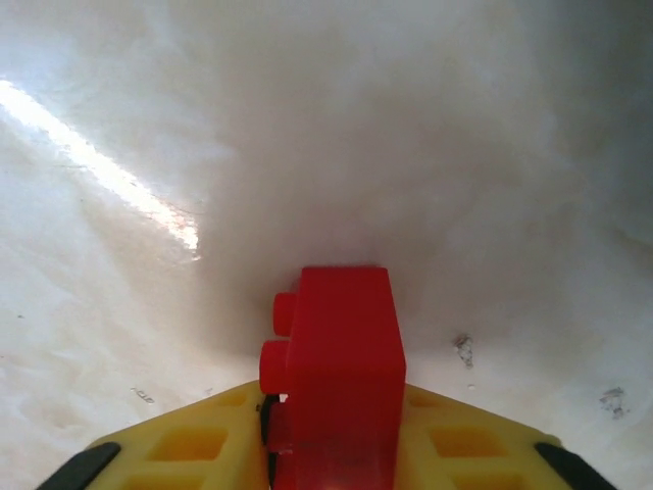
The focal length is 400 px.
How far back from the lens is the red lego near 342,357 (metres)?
0.064 metres
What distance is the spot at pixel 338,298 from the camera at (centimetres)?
7.8 centimetres
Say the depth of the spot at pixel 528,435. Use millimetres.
65 millimetres
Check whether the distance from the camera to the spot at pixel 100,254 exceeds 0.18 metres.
nope
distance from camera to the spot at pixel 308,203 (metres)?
0.083 metres
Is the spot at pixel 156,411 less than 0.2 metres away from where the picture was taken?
yep
